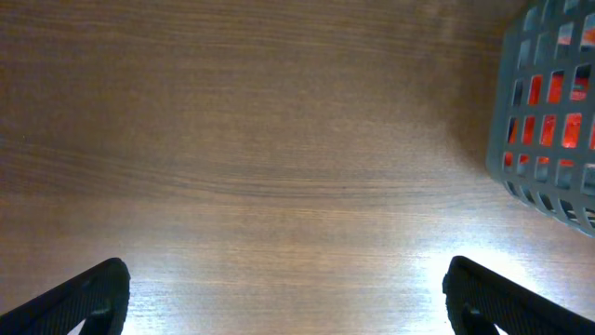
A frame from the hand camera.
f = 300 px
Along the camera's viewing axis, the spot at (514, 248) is three hundred sixty-eight millimetres out.
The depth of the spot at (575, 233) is three hundred sixty-eight millimetres.
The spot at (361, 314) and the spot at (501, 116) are two hundred eighty-two millimetres apart.
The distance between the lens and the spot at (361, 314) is three hundred seventy-two millimetres.
